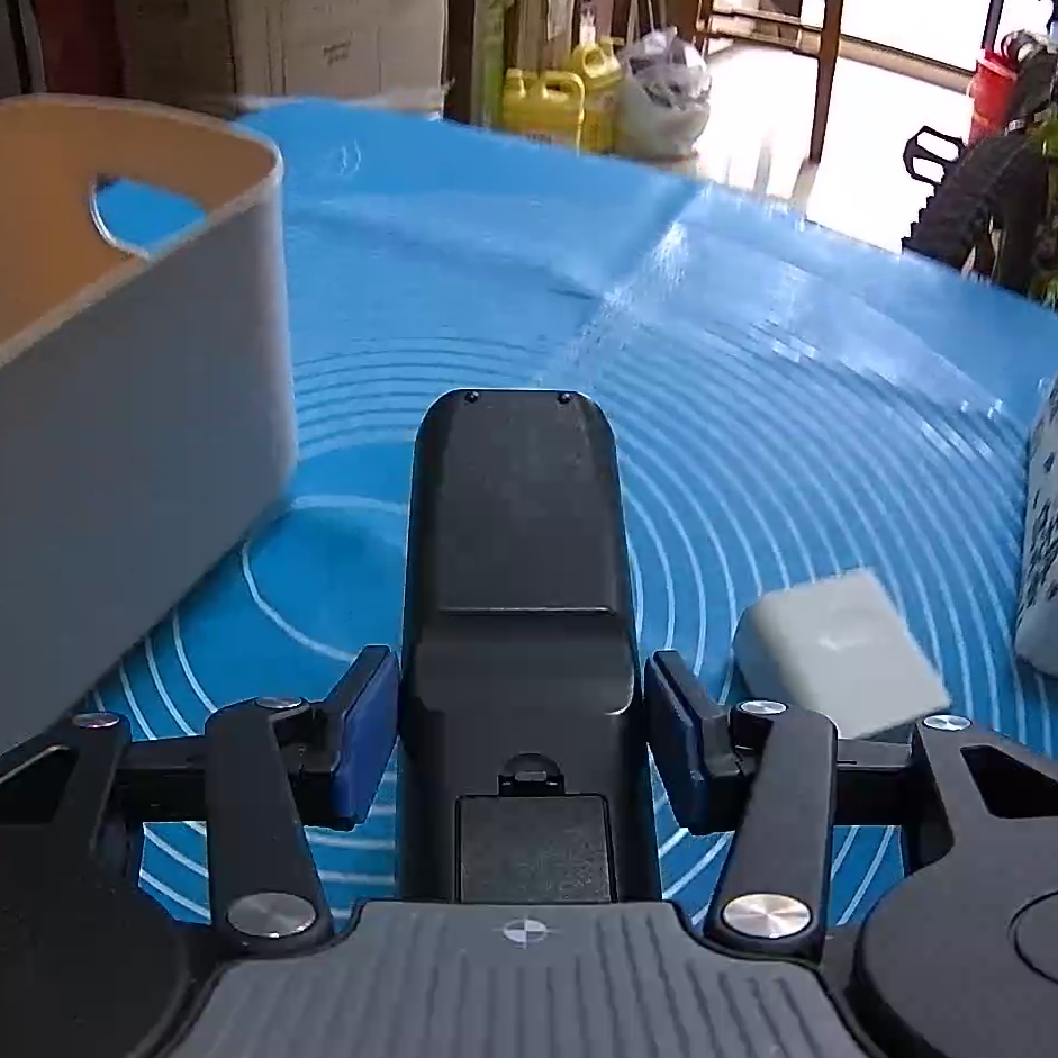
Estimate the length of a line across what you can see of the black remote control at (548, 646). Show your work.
Actual size ≈ 3.7 cm
Endpoints: (401, 646), (636, 646)
Apparent size = 636 - 401 = 235 px
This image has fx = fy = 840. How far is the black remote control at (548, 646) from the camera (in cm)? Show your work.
Depth = focal length · actual size / apparent size = 840 · 3.7 / 235 = 13.2 cm
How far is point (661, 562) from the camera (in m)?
0.272
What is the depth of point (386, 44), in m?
1.008
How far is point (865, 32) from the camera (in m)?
2.532
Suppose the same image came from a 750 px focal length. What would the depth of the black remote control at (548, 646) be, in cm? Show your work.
Depth = focal length · actual size / apparent size = 750 · 3.7 / 235 = 11.8 cm
